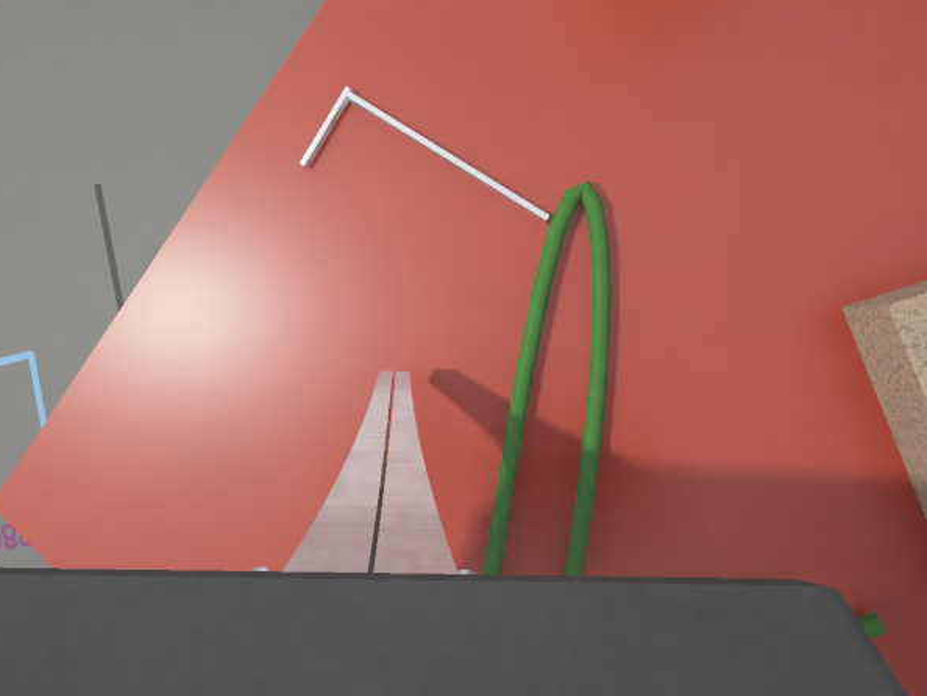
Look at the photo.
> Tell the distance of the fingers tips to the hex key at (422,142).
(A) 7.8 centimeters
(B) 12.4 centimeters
(A)
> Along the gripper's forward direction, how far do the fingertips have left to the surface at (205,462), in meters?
0.009 meters
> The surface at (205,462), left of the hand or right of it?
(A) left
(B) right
(A)
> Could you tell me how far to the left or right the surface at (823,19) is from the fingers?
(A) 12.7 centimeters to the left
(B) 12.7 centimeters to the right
(B)
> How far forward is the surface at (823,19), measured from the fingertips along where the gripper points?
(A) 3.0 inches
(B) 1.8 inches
(B)
